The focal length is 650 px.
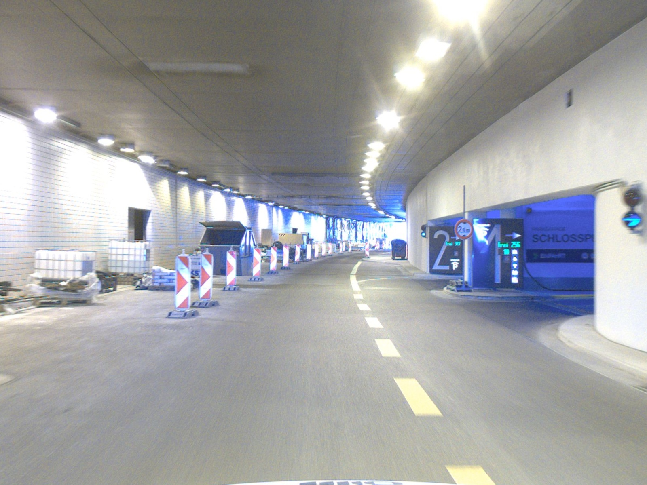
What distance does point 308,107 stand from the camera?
15.0 metres

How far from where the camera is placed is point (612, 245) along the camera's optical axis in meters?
10.1

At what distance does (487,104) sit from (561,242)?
730cm

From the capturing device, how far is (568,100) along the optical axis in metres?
11.7

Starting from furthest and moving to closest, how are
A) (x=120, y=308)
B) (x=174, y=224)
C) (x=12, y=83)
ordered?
(x=174, y=224) → (x=120, y=308) → (x=12, y=83)

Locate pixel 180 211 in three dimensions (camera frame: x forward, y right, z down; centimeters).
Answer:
(3113, -686, -141)

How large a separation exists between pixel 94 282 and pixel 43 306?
4.12 ft

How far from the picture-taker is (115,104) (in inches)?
587

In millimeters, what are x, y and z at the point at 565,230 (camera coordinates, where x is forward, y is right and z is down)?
(19631, 7235, -329)

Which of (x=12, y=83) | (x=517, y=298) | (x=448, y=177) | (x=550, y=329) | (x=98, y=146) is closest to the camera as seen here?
(x=550, y=329)

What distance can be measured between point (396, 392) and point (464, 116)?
10358 mm

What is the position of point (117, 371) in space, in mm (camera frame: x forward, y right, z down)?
(7510, -2369, 1415)

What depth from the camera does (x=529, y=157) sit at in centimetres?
1389

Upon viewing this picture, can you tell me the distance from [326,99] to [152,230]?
1494 cm

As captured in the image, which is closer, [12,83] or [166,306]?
[12,83]

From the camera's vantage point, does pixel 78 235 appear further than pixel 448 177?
No

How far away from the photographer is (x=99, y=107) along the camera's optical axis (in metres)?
15.4

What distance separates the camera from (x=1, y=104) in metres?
14.6

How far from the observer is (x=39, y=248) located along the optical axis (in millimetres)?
16661

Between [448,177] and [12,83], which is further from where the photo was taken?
[448,177]

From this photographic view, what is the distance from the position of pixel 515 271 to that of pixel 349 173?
1199 centimetres

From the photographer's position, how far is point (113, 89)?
44.3 ft

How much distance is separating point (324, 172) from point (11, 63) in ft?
61.6
